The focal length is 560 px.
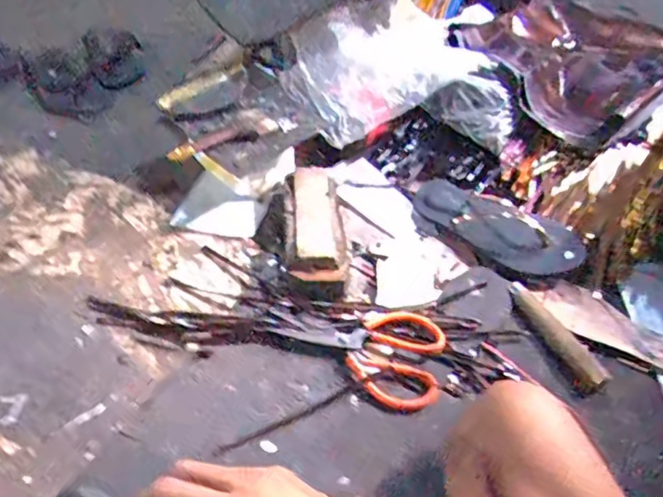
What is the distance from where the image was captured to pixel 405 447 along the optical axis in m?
0.61

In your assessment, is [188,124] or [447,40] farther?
[447,40]

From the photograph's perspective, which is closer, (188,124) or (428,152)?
(188,124)

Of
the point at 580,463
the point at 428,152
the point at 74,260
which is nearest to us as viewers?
the point at 580,463

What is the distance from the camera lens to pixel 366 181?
919 millimetres

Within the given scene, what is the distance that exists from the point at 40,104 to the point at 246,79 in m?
0.40

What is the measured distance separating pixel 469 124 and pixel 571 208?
21.3 centimetres

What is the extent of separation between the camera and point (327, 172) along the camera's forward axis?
87.0 cm

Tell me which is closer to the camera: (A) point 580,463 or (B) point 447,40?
(A) point 580,463

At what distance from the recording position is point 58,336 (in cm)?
67.3

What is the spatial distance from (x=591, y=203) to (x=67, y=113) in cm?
89.7

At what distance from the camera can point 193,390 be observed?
641 mm

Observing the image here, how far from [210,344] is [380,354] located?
20.8cm

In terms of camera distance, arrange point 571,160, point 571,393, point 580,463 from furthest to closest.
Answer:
point 571,160 > point 571,393 > point 580,463

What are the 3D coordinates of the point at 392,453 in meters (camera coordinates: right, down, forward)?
(0.065, 0.221, 0.607)

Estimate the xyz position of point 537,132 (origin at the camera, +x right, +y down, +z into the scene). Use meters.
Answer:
(0.324, -0.183, 0.898)

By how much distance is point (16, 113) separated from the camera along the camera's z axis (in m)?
0.97

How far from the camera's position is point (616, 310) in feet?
2.53

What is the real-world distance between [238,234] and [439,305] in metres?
0.31

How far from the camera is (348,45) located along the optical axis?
0.95 metres

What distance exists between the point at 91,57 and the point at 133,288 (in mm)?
503

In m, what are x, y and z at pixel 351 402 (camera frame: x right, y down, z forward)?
(0.023, 0.176, 0.641)

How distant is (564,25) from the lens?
1130 mm
